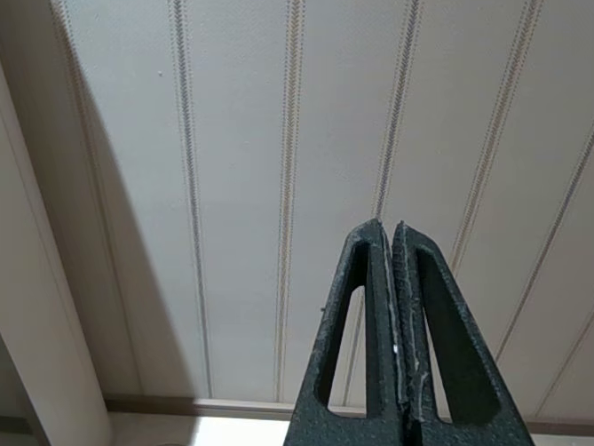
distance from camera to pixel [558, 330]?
The depth is 849 millimeters.

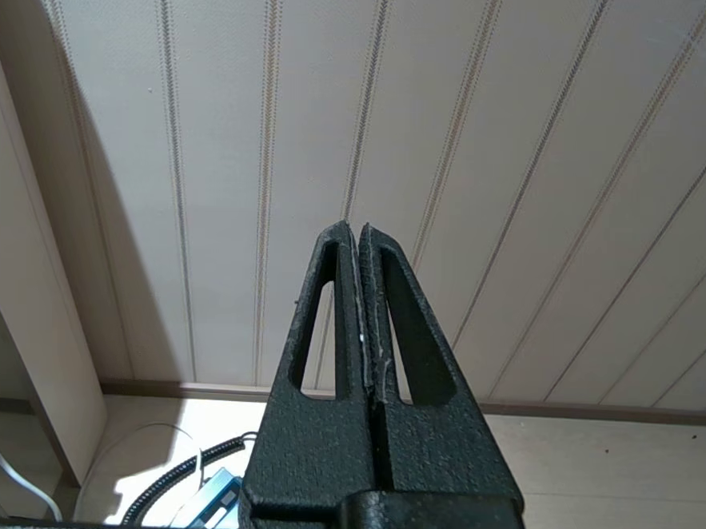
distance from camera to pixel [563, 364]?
The depth is 996 millimeters.

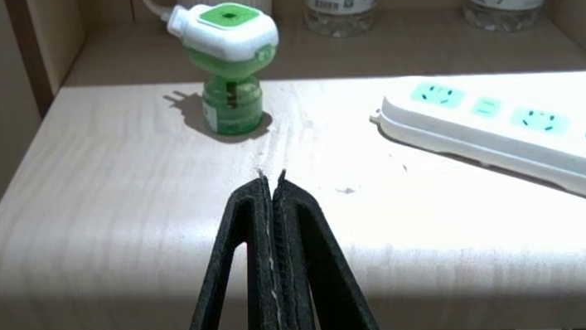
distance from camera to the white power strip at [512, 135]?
The depth is 356 millimeters.

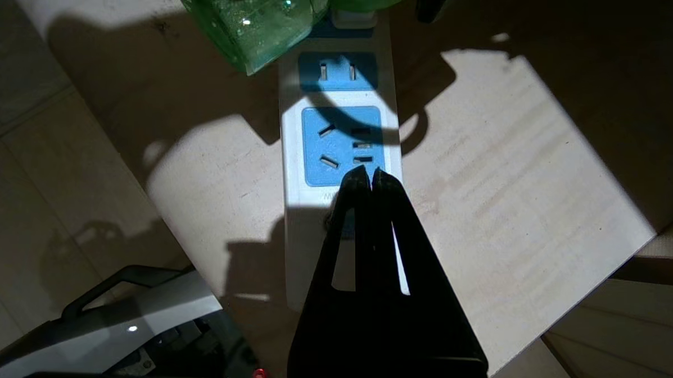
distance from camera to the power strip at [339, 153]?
The depth is 143 millimeters.

